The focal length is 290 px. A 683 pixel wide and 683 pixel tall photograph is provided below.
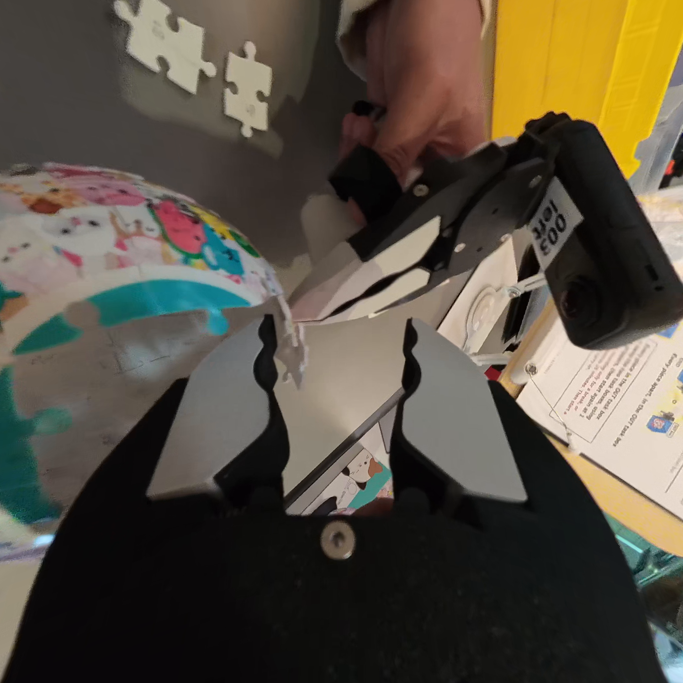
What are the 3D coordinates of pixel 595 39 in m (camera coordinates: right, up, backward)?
(0.199, 0.236, -0.224)

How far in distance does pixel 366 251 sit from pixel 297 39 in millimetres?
149

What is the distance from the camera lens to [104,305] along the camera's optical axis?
0.210 feet

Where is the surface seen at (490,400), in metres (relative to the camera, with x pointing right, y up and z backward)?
(0.043, -0.017, -0.082)

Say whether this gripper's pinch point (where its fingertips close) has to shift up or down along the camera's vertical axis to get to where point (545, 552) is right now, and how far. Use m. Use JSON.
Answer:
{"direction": "down", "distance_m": 0.048}

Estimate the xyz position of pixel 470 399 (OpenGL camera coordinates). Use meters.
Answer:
(0.037, -0.017, -0.083)

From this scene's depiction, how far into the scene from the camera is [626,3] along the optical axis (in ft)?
0.668

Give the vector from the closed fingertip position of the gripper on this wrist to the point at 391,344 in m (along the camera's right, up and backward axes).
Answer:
(0.061, -0.014, -0.207)

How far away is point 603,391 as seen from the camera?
0.979 feet

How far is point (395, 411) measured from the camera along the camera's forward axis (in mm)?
418

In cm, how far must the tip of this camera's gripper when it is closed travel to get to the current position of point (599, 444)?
32.3

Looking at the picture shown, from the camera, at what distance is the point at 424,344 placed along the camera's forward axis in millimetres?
105

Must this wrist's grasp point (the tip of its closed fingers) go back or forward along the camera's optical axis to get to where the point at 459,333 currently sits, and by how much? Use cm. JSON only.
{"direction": "forward", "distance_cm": 30.9}

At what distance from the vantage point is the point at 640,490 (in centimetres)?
27.9

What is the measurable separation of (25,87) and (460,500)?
0.212 metres

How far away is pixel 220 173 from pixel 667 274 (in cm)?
22.1

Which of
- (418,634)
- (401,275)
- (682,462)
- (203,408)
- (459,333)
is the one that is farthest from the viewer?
(459,333)

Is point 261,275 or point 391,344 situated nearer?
point 261,275

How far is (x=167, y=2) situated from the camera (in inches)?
5.19

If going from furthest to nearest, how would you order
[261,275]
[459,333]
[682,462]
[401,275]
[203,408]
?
[459,333]
[682,462]
[401,275]
[261,275]
[203,408]

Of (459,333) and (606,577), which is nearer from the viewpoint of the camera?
(606,577)

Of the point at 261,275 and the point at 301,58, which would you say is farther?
the point at 301,58

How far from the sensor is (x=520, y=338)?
0.597m

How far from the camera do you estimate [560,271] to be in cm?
14.6

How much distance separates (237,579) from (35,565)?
0.819 feet

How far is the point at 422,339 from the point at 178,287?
81 mm

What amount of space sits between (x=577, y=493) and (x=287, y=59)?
0.243m
